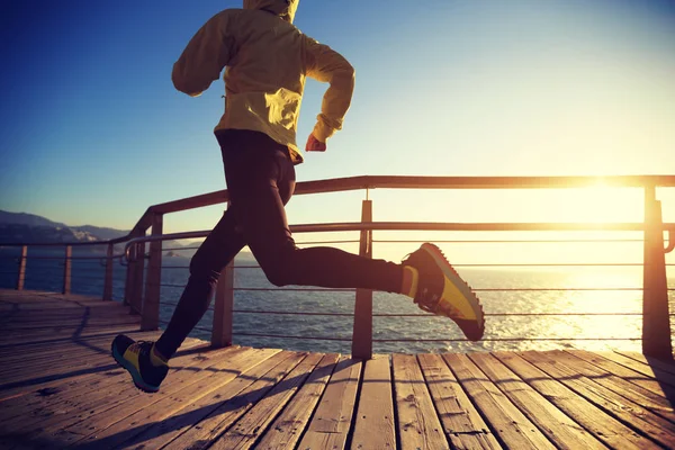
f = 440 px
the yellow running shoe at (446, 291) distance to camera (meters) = 1.33
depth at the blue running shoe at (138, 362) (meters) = 1.48
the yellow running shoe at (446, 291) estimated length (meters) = 0.33
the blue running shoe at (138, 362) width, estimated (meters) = 0.12
